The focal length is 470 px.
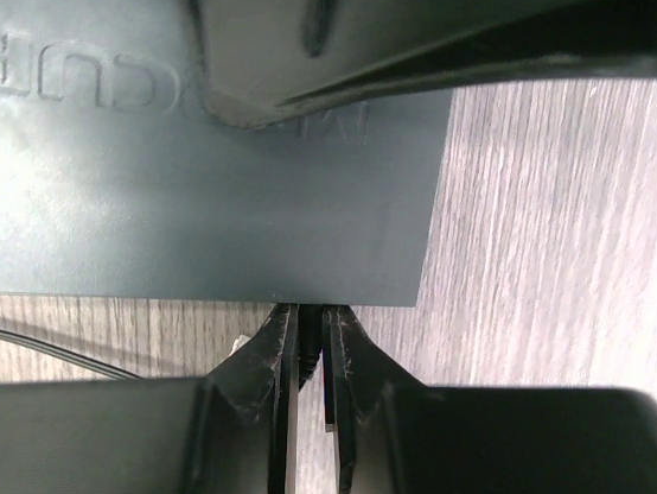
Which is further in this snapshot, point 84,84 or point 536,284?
point 536,284

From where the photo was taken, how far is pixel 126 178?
0.343 feet

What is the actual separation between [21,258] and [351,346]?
7.6 cm

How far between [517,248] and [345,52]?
0.427ft

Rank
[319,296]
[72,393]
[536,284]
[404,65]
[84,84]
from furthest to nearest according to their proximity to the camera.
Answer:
[536,284]
[319,296]
[84,84]
[404,65]
[72,393]

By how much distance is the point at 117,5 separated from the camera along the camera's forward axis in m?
0.098

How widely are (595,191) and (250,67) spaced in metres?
0.158

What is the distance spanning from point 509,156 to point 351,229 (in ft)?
0.264

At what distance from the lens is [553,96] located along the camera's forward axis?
0.169 metres

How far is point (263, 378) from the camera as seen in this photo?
0.275 feet

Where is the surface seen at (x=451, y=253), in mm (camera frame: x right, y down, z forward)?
(44, 2, 169)

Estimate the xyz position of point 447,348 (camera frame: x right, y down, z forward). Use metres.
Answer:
(0.046, 0.039, 0.177)

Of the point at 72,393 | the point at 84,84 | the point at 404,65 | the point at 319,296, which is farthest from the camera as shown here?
the point at 319,296

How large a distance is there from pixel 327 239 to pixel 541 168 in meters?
0.100

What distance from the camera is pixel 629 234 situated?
0.644 ft

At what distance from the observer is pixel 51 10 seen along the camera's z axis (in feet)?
0.311

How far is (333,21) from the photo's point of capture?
0.226ft

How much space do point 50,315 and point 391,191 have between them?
0.330 ft

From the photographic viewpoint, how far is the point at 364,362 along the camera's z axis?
93mm

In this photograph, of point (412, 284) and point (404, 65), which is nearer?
point (404, 65)

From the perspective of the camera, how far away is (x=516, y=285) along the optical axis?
182mm

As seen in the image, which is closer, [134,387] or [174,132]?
[134,387]

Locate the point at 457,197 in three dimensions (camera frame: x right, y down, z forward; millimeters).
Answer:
(45, -17, 164)
